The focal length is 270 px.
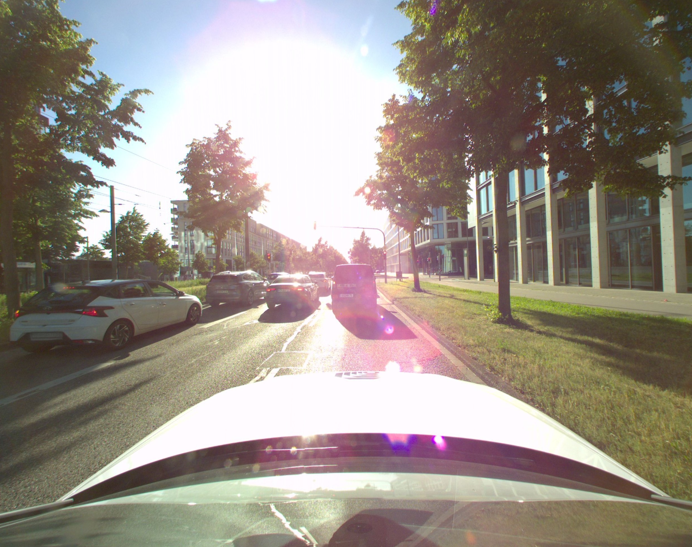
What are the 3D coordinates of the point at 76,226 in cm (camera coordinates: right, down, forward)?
(-1744, -298, 1804)

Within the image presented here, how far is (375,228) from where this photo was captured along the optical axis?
1051 inches

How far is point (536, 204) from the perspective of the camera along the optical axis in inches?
899

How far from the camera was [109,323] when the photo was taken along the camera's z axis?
18.2 ft

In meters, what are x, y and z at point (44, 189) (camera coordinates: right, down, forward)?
(-7.93, -2.20, 7.35)

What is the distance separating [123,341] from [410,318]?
7137 mm

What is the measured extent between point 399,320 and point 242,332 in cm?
439

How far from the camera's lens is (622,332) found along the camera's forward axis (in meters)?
5.63

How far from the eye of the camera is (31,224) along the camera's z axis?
16.7m

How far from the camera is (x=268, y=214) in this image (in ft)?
56.4

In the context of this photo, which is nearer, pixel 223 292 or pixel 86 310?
pixel 86 310

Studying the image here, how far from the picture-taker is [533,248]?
2455 centimetres

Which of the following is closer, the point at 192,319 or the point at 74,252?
the point at 192,319

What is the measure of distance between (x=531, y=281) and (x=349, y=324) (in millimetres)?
24670

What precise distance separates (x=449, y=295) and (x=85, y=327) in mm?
13591

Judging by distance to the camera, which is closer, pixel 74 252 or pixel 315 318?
pixel 315 318

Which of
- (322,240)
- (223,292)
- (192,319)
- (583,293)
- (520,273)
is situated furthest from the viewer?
(322,240)

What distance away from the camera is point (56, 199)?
26.1 feet

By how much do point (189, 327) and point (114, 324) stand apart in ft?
7.75

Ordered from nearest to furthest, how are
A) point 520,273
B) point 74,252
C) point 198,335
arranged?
point 198,335 < point 520,273 < point 74,252

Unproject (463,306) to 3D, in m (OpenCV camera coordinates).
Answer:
(4.34, 1.18, 9.93)

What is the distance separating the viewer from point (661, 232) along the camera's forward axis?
40.4 feet

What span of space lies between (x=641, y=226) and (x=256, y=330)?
21231mm
